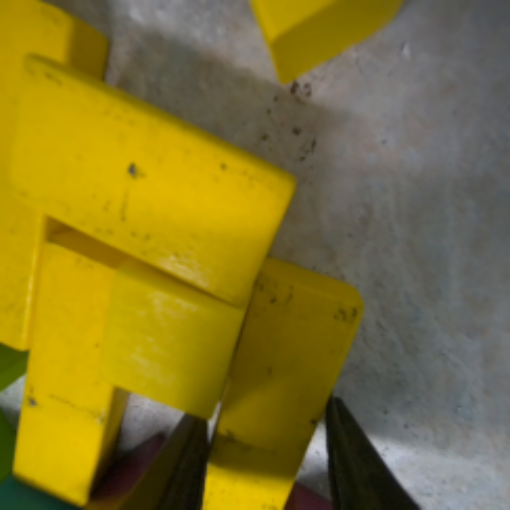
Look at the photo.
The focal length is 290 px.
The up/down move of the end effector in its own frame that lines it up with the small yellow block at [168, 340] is 3.8 cm up.
